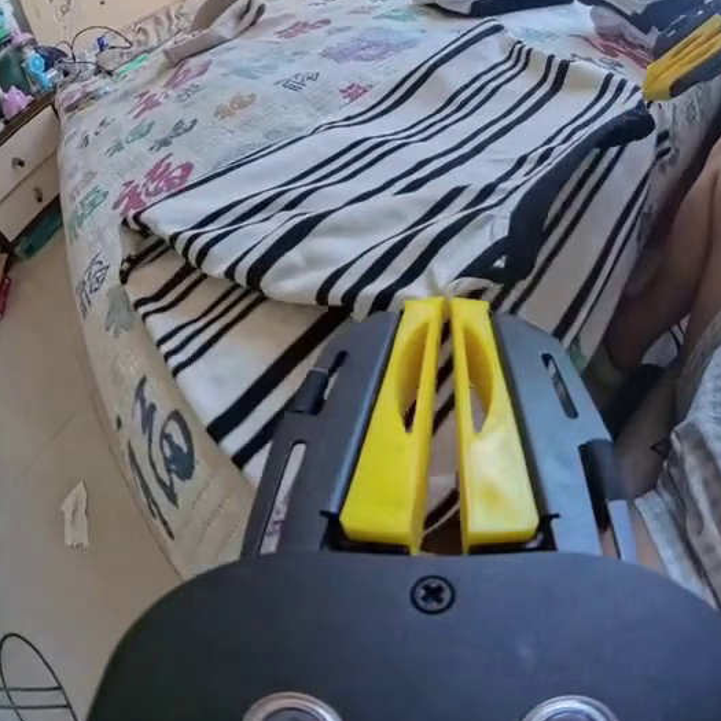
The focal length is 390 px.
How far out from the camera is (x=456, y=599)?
0.050 metres

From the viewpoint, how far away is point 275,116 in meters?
0.440

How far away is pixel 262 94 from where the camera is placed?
0.483 m

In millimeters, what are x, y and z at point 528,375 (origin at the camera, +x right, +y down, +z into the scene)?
(39, 4, 86)

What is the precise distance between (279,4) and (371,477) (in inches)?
53.89

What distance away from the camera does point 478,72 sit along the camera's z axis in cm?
38.6

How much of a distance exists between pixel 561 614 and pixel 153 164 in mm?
609

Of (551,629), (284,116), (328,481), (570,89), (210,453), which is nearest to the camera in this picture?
(551,629)

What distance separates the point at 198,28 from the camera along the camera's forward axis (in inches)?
30.31

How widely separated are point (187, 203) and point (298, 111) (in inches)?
8.22

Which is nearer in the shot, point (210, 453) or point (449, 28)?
point (210, 453)

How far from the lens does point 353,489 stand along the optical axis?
0.074 metres

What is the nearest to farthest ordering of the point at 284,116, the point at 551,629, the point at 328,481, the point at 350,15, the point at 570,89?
the point at 551,629 → the point at 328,481 → the point at 570,89 → the point at 284,116 → the point at 350,15

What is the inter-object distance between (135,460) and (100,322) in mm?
153

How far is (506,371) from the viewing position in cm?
9.0

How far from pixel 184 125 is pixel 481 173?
48.1cm

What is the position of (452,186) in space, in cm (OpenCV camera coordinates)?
(7.1, -14.1, 28.3)

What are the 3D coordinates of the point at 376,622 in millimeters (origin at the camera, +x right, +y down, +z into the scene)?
(1, 38, 50)

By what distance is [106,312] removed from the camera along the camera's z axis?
34.1 centimetres

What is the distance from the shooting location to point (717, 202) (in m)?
0.328

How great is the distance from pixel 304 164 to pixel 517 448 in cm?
36.6

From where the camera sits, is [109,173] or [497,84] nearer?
[497,84]
